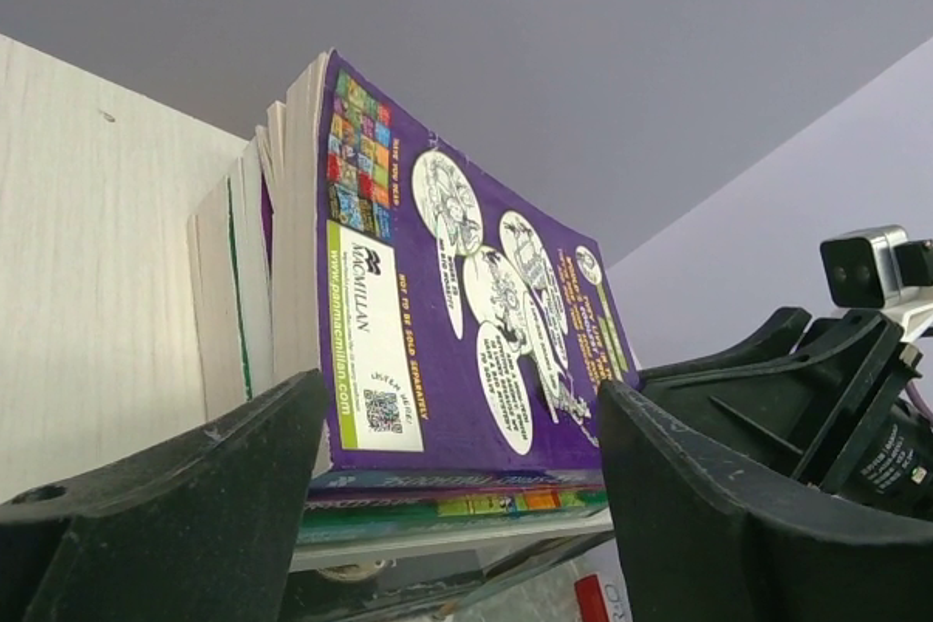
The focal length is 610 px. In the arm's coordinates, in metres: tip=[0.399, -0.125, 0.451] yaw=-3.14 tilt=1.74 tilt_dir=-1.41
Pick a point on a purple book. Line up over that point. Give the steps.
Purple book: pixel (472, 336)
Spot straight below the gripper: (388, 445)
Error right in the image ≈ 0.022 m
Error up in the image ≈ 0.058 m
Image right, in the arm's axes = (cos(yaw), sin(yaw)) = (cos(-3.14), sin(-3.14)) = (-1.000, -0.002)
Image up, in the arm's axes = (-sin(yaw), cos(yaw)) = (0.002, -1.000)
Move = error right × image right + error up × image up = 0.022 × (-1.000, -0.002) + 0.058 × (0.002, -1.000) = (-0.022, -0.058) m
Target = tip + move = (0.399, -0.125) + (-0.022, -0.058) = (0.377, -0.183) m
Length of the move = √((-0.022)² + (-0.058)²) = 0.062 m
Lined up before the move (within 0.02 m)? 0.062 ≥ 0.02, so no
